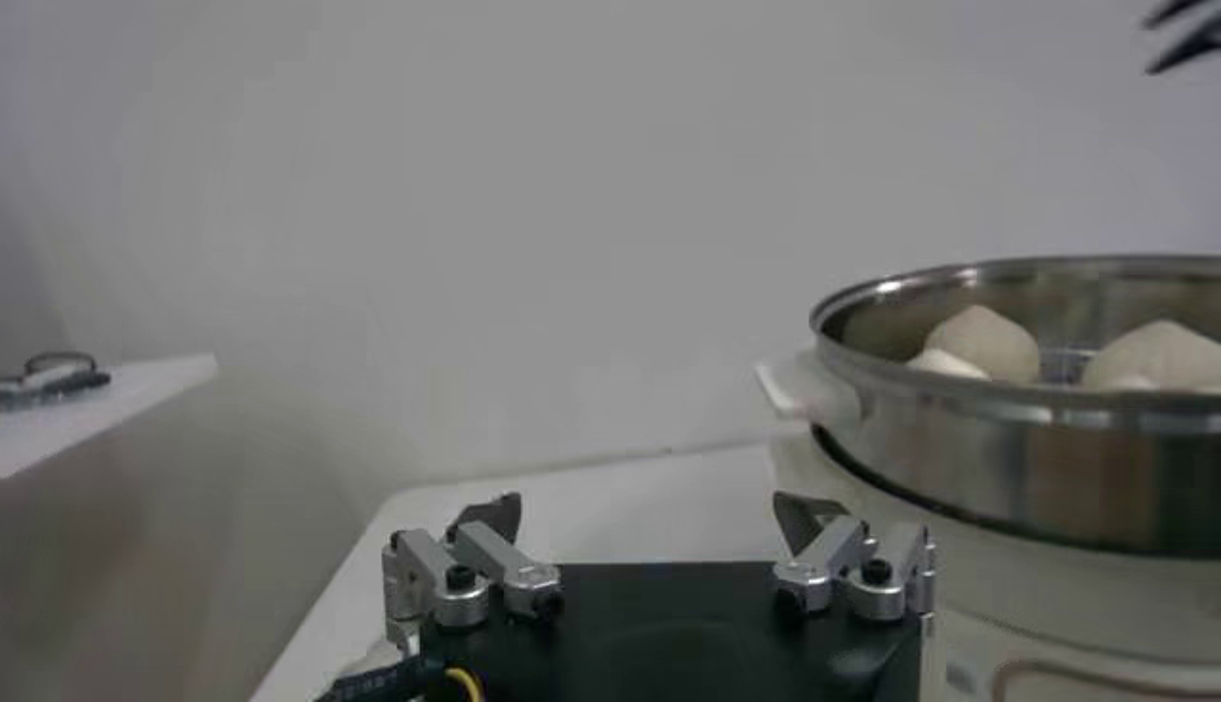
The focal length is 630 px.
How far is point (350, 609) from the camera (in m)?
0.539
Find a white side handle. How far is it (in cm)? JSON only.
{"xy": [811, 395], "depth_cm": 34.9}
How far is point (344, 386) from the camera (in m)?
0.716
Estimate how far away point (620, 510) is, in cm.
63.8
